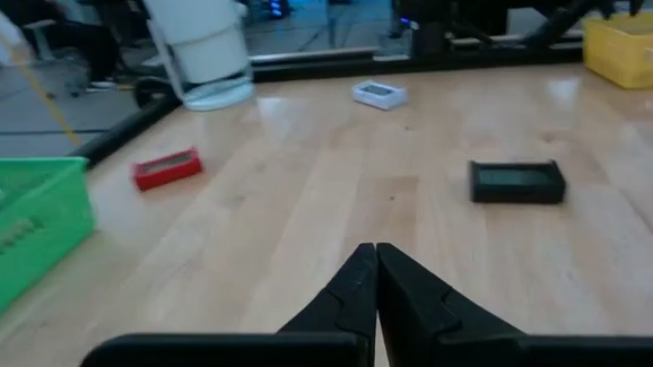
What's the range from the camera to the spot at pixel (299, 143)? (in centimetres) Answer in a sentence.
I'd estimate 38.2 cm.
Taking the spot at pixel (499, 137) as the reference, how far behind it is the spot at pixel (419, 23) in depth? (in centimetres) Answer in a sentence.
Depth difference is 17.8 cm.
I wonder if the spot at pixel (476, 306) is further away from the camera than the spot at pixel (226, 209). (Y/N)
N
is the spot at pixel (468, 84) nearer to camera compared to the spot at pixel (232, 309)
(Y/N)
N
